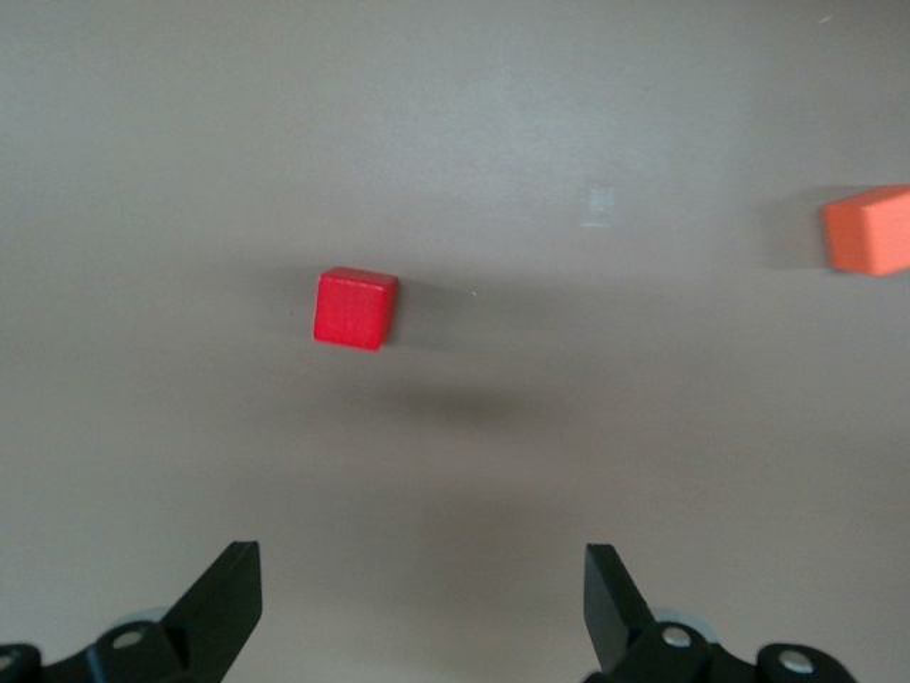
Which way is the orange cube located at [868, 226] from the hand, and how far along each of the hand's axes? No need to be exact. You'd move 28 centimetres right, 12 centimetres up and 21 centimetres forward.
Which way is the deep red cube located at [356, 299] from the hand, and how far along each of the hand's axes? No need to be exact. You'd move 6 centimetres left, 8 centimetres up and 23 centimetres forward.
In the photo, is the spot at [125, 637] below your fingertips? Yes.
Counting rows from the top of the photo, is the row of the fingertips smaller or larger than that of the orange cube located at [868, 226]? The row number is larger for the fingertips.
